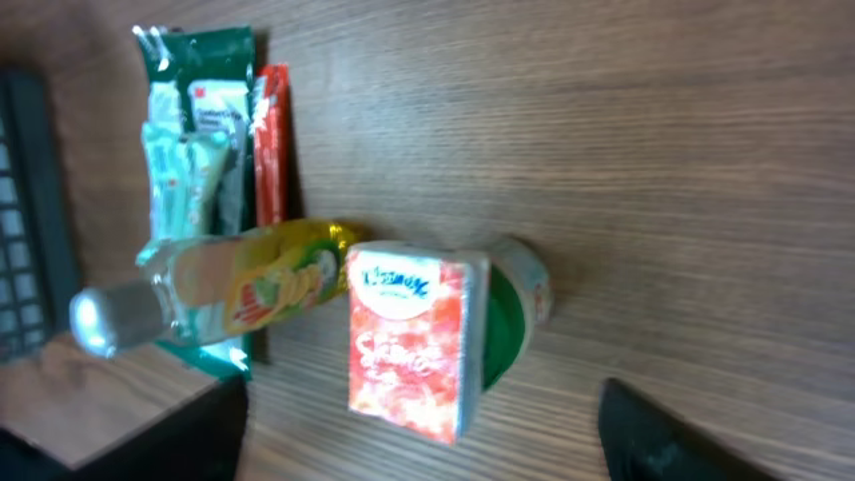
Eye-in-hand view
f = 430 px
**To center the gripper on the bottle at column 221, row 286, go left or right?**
left

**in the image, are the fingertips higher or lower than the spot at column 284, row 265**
lower

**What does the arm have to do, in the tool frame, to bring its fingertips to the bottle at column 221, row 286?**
left by 10.3 centimeters / down by 4.1 centimeters / forward by 11.6 centimeters

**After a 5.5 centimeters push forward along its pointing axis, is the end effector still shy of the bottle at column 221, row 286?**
yes

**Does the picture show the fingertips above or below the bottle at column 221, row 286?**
below

